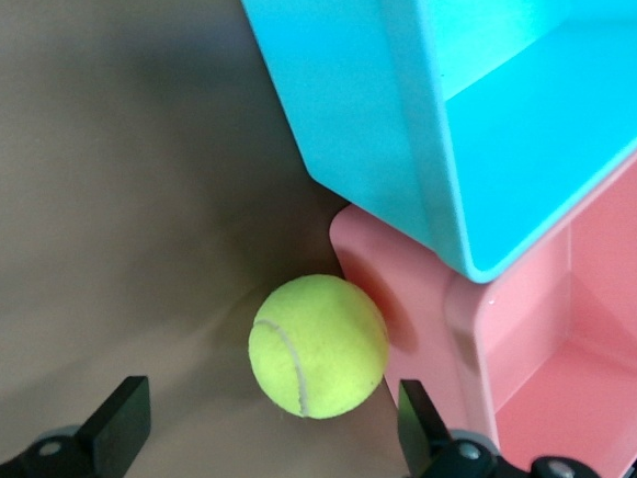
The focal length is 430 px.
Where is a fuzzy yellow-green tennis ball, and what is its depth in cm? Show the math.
Position in the image: (318, 339)
Opposite edges: (318, 275), (318, 418)
Apparent span = 418 − 275 = 143 px
Actual span ≈ 6.3 cm
Distance from the camera = focal length × actual span ÷ apparent span = 430 × 6.3 ÷ 143 = 18.9 cm
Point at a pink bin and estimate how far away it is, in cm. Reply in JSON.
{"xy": [533, 359], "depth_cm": 42.3}
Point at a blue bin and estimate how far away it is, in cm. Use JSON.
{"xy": [462, 101], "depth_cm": 24.6}
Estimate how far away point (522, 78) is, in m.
0.24
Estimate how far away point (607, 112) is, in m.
0.19
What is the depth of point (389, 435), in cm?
32.1
